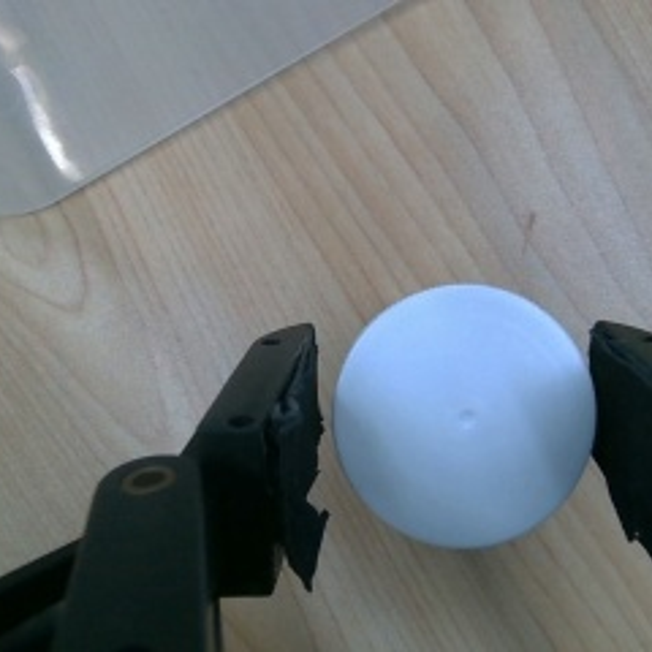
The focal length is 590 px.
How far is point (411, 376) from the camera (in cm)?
8.4
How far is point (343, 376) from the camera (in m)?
0.086
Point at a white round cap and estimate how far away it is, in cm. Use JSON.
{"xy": [465, 400], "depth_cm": 8.3}
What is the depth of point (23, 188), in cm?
13.5
